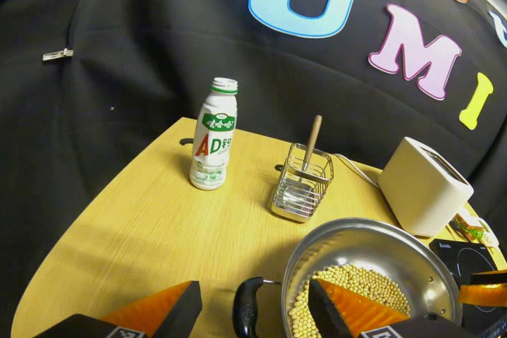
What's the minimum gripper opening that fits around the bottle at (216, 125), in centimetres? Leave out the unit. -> 5.4
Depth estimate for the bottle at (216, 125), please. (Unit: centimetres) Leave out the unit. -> 29.8
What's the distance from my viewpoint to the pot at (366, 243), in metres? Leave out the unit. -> 0.294
